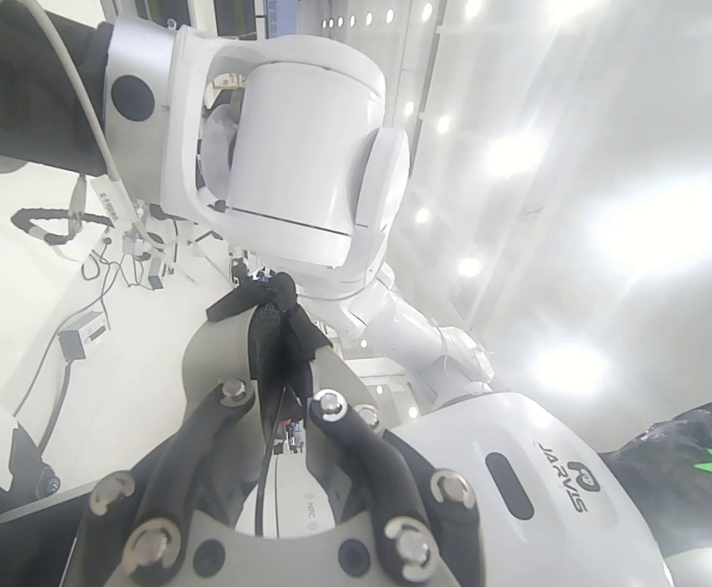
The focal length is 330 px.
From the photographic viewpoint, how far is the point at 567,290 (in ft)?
12.81

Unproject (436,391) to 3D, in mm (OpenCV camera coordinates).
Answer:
(125, 168, 592)

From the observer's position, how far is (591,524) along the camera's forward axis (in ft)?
1.23

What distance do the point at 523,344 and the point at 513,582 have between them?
14.244ft

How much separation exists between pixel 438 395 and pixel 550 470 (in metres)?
0.20

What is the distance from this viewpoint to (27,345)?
0.843ft

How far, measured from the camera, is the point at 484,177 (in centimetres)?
479.4

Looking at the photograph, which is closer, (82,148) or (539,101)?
(82,148)

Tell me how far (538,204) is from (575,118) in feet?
2.62

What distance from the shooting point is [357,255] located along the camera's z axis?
0.23 metres

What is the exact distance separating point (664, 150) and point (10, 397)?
443.2cm

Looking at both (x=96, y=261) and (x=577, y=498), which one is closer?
(x=577, y=498)

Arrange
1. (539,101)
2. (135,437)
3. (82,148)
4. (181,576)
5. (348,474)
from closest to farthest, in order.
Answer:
(181,576)
(348,474)
(82,148)
(135,437)
(539,101)

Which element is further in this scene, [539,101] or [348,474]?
[539,101]

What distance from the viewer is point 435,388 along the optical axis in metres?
0.59

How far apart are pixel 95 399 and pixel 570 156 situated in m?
4.51

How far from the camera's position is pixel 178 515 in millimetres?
55

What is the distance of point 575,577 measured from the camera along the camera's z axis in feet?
1.15

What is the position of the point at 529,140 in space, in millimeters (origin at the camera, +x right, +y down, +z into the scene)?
(1785, -1627, 4267)

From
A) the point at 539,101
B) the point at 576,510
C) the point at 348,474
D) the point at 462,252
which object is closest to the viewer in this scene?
the point at 348,474

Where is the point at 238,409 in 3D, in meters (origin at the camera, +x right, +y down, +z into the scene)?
(-0.031, 0.031, 0.082)

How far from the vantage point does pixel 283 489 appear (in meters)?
0.39

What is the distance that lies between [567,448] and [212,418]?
0.47 m
